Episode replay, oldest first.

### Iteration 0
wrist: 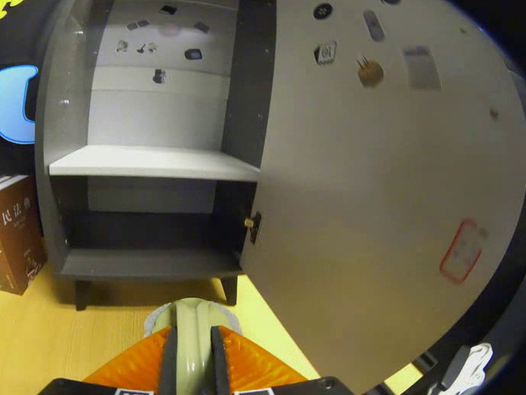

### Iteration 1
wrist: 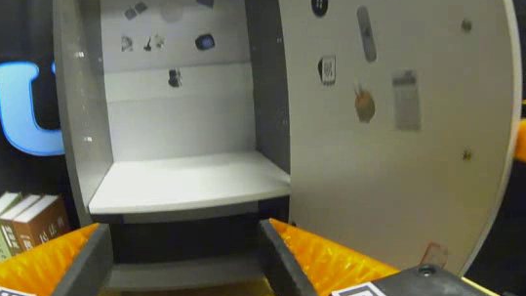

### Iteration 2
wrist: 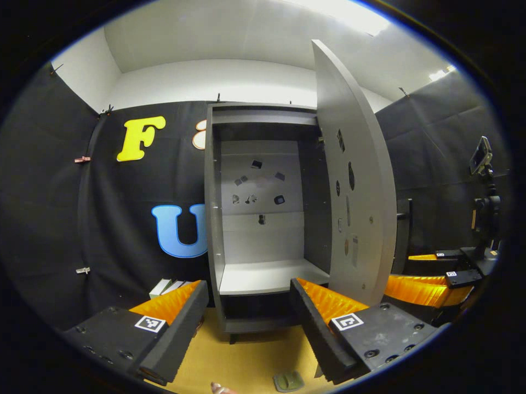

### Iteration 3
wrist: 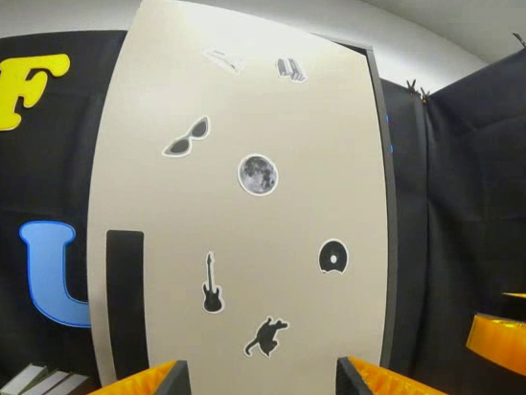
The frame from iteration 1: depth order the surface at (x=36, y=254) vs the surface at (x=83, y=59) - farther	the surface at (x=83, y=59)
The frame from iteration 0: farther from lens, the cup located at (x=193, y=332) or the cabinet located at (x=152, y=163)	the cabinet
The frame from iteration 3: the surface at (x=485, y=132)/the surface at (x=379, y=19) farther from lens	the surface at (x=379, y=19)
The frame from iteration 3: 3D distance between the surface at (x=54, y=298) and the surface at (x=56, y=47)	79 cm
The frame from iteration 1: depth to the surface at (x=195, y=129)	75 cm
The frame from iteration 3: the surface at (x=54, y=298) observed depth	58 cm
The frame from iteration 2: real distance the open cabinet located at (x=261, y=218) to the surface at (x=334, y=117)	53 cm
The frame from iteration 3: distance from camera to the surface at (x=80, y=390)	39 cm
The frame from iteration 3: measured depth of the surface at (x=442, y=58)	133 cm
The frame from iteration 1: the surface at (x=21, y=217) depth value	44 cm
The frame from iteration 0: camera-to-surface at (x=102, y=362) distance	24 cm
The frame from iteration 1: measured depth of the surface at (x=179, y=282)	51 cm
